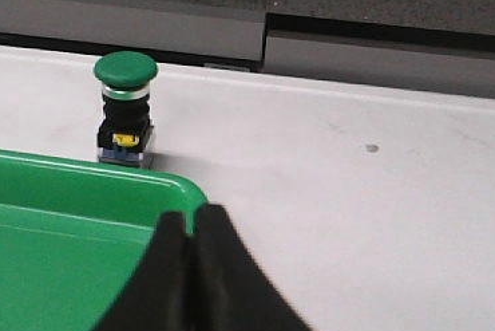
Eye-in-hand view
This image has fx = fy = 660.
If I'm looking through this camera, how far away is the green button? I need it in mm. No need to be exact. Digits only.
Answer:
390
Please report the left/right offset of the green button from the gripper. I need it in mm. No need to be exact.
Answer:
left by 42
